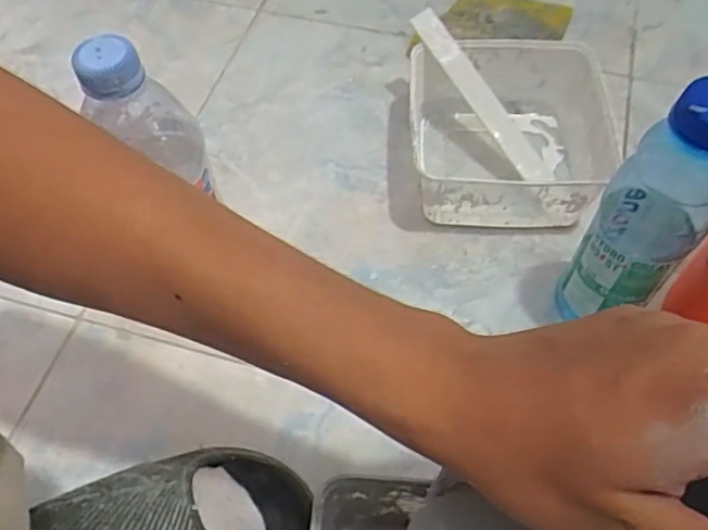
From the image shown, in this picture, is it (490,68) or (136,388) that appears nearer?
(136,388)

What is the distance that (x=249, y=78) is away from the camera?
26.26 inches

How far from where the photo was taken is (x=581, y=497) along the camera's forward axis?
205 mm

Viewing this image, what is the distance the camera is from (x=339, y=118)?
636 millimetres

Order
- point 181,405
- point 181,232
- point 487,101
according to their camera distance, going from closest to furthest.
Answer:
1. point 181,232
2. point 181,405
3. point 487,101

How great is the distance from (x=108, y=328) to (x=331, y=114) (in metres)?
0.295

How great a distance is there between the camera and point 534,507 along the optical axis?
217 millimetres

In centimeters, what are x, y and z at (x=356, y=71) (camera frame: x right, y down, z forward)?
(0.3, -20.4, 67.9)

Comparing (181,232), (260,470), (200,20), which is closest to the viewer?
(181,232)

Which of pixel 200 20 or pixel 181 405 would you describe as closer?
pixel 181 405

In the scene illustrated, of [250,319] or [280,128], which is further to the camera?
[280,128]

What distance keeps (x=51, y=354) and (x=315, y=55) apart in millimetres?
404

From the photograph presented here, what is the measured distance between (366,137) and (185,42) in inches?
9.50

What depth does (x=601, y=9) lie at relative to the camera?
75.9 cm

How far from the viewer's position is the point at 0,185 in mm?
220

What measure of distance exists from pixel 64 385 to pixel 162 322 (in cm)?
27.3

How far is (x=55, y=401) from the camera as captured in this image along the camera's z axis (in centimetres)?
47.1

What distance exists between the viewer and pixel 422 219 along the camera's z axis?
561mm

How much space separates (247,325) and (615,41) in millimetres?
642

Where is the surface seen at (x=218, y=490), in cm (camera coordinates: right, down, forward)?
(-7.9, 13.2, 38.0)

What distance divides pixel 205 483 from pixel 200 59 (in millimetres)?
462

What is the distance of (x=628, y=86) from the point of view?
2.241 ft

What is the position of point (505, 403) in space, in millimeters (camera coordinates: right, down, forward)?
(51, 47, 219)
